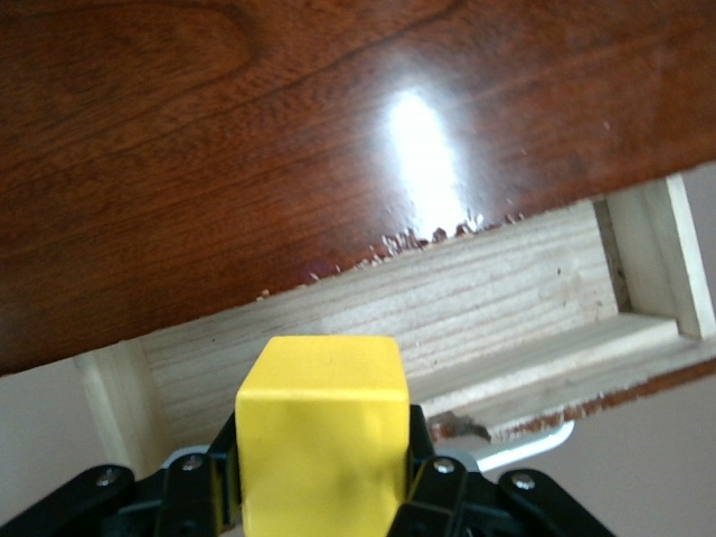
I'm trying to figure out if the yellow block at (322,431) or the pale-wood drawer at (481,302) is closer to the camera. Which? yellow block
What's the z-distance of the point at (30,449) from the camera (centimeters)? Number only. 27.7
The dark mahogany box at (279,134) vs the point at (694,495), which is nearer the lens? dark mahogany box at (279,134)
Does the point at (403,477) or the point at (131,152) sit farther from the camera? point at (131,152)
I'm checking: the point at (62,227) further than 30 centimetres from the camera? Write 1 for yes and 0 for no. 0
